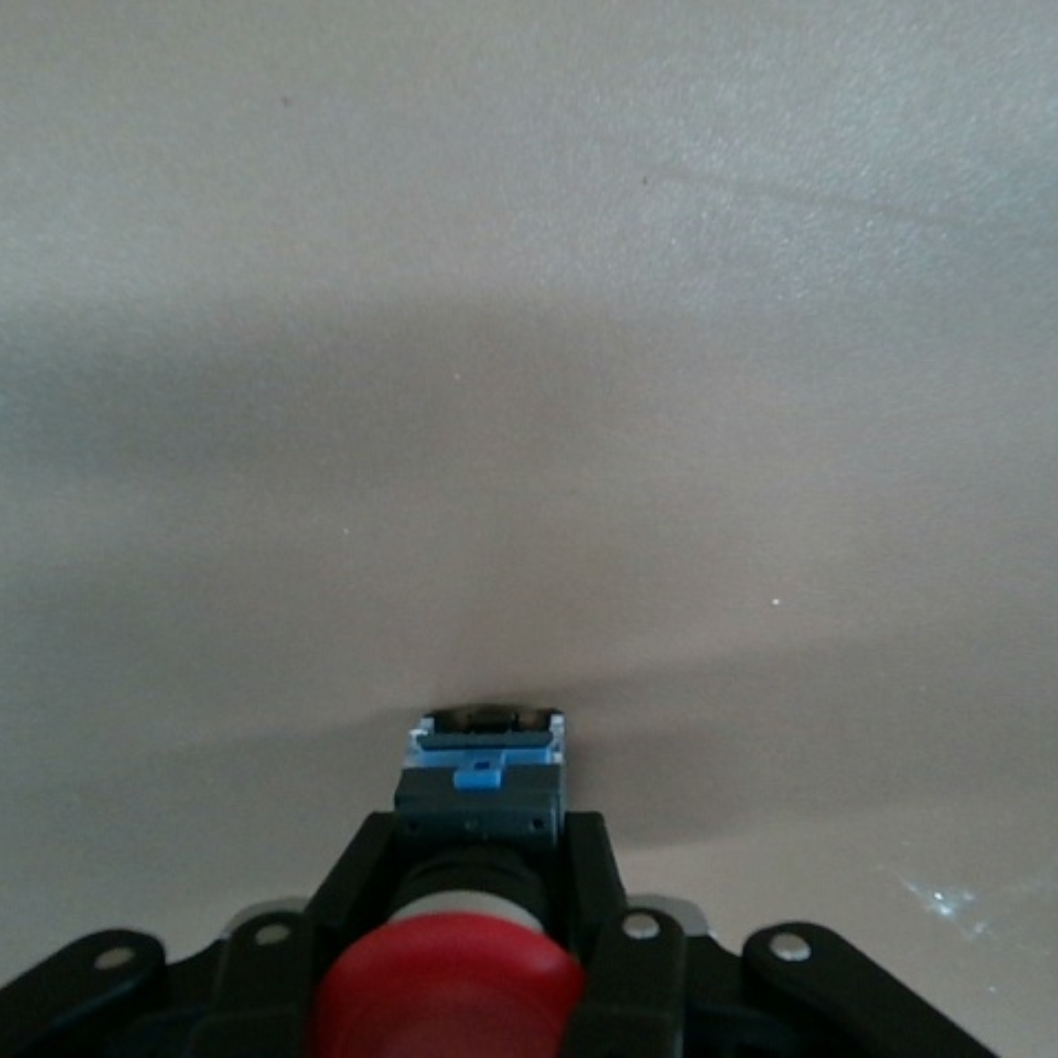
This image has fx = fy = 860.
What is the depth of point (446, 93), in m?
0.146
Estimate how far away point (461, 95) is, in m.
0.146
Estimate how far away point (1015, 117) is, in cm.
14.9
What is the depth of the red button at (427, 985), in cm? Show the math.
Real span ≈ 3.1 cm
Edges: (320, 985), (583, 985)
Span in pixels = 583 - 320 = 263 px
Distance from the camera = focal length × real span / span in pixels = 860 × 3.1 / 263 = 10.1 cm
